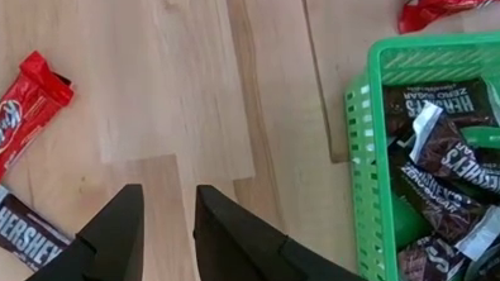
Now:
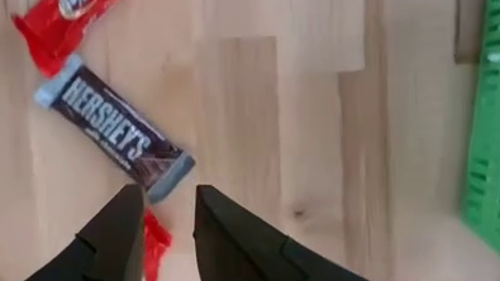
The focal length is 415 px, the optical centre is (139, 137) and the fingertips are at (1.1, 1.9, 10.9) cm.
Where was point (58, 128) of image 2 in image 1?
out of view
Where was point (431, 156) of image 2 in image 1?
[326, 247]
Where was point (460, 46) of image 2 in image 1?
[333, 147]
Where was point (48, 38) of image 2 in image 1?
out of view
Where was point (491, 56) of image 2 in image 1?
[355, 158]
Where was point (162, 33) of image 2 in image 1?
[76, 160]
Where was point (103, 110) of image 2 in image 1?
[27, 234]
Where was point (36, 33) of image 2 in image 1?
out of view
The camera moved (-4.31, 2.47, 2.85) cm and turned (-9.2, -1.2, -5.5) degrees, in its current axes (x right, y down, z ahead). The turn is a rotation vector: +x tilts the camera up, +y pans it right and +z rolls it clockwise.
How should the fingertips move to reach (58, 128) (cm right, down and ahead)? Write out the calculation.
In image 1: out of view, so can't triangulate
Depth ≈ 22.5 cm
Right of the camera = (x − centre x) × depth / focal length = (58 − 139) × 22.5 / 415 = -4.4 cm
Down from the camera = (y − centre y) × depth / focal length = (128 − 137) × 22.5 / 415 = -0.5 cm
From the fingertips = (right, down, depth) − fingertips = (-4.4, -0.5, 22.5) − (1.1, 1.9, 10.9) = (-5.5, -2.4, 11.6) cm
Would the fingertips close on that exact spot? no
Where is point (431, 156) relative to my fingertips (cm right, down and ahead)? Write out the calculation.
In image 1: (326, 247)
Lens distortion: small
Corrected for the turn = (326, 247) rotated by (9.2, 1.2, 5.5) degrees = (322, 196)
Shift in x = 322 − 431 = -109 px
Pixels from centre = 322 − 139 = 183 px
Depth = (focal length × move right − pixels from centre × move ahead) / shift = (415 × (-4.31) − 183 × 2.85) / (-109) = (-1788.65 − 521.55) / (-109) = -2310.2 / (-109) = 21.2 cm
Right of the camera ≈ 15.1 cm
Down from the camera ≈ 1.0 cm
From the fingertips = (right, down, depth) − fingertips = (15.1, 1.0, 21.2) − (1.1, 1.9, 10.9) = (14.0, -0.9, 10.3) cm
Would the fingertips close on that exact spot? no
